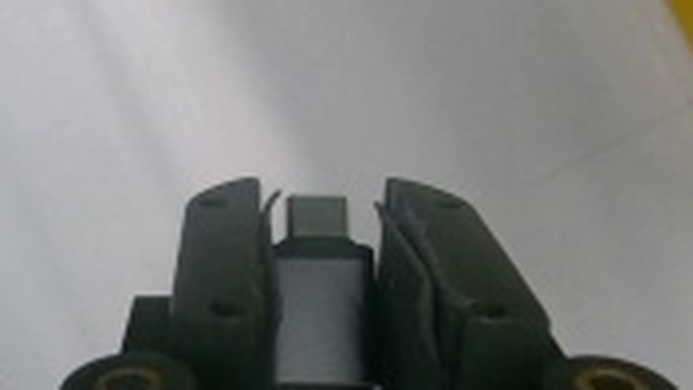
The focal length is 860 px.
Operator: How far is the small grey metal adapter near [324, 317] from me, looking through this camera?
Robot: 0.112 metres
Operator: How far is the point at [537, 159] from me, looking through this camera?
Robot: 0.320 metres
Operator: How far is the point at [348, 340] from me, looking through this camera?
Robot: 0.110 metres
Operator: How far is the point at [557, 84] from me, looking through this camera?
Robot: 0.321 metres
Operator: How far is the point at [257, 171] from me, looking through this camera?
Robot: 0.317 metres
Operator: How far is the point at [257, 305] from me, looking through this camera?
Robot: 0.081 metres
